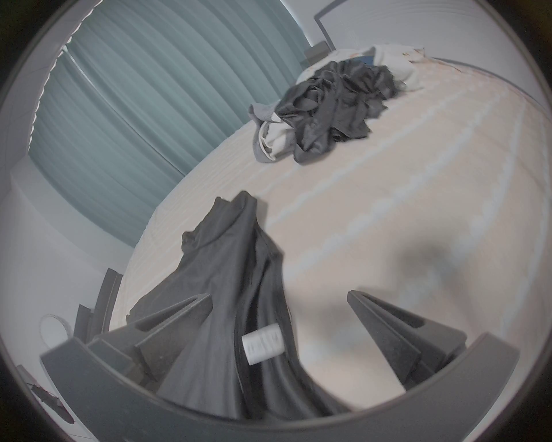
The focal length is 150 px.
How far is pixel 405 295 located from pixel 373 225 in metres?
0.07

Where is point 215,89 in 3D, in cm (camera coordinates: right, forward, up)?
(-50.3, 94.5, 110.3)

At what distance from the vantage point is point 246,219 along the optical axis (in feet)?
0.65

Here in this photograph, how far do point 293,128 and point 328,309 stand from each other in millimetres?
262

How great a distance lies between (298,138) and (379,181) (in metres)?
0.14

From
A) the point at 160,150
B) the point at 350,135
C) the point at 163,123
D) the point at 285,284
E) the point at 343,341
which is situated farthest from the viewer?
the point at 160,150

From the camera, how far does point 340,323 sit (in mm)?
95

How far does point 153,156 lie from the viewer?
115.1 centimetres

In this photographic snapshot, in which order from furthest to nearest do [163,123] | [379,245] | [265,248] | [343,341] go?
[163,123], [265,248], [379,245], [343,341]

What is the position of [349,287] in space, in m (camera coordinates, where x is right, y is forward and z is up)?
(0.060, 0.108, -0.054)

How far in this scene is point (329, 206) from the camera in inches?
6.43

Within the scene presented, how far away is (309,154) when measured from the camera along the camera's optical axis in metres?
0.21

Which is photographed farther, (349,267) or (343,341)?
(349,267)

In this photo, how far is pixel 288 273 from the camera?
14.4 cm

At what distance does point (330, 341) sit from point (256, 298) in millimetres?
78

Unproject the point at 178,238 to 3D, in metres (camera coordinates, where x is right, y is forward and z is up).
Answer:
(-0.275, 0.376, -0.049)

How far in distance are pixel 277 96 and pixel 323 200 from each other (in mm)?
1444

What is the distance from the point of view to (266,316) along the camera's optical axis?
12.0 centimetres

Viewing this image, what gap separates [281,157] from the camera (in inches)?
11.37

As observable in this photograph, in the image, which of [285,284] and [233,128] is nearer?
[285,284]

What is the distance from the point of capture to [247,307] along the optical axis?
135 mm

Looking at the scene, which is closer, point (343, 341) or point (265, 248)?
point (343, 341)

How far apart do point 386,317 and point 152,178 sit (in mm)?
1922
